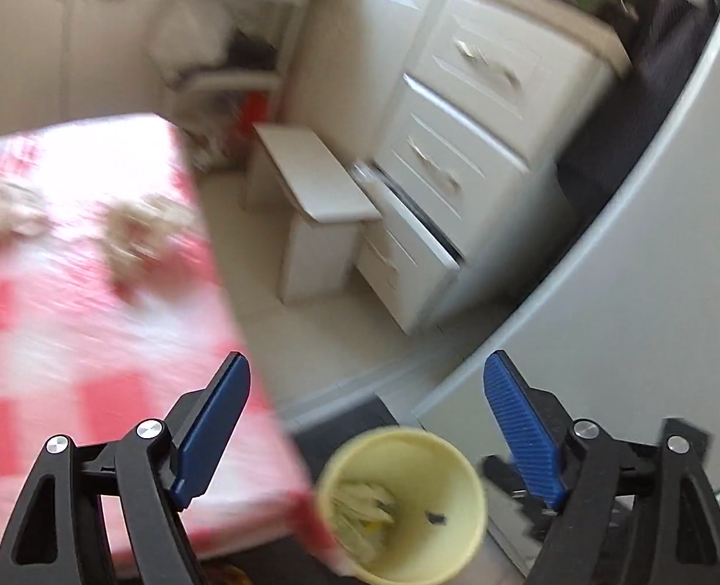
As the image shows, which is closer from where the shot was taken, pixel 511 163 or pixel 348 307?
pixel 511 163

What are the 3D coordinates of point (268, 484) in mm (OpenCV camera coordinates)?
(-54, 115, 186)

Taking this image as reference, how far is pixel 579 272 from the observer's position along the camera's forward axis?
355 millimetres

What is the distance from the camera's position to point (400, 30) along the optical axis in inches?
23.63

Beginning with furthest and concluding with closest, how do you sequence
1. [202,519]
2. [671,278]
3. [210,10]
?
[210,10] > [671,278] > [202,519]

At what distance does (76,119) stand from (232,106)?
0.57 meters

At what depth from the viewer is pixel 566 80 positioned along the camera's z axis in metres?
0.39

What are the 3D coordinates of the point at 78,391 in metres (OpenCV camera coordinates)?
(-0.183, 0.069, 0.173)

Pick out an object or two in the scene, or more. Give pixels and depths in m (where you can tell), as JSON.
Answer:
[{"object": "yellow bin", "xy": [403, 512], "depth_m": 0.486}, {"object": "crumpled tissue", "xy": [142, 239], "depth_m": 0.248}, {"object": "tabletop", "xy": [49, 350]}]

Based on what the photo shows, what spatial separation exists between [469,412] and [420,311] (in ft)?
0.90

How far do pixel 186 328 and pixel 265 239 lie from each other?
0.72 meters

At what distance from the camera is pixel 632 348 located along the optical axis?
32.1 centimetres

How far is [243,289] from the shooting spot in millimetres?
797

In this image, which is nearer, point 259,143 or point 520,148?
point 520,148

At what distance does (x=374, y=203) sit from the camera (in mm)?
749

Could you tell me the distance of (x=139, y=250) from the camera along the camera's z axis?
25.3 cm

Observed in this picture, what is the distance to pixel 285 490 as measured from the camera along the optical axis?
0.19 meters

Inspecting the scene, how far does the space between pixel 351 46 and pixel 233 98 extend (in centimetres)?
49.7
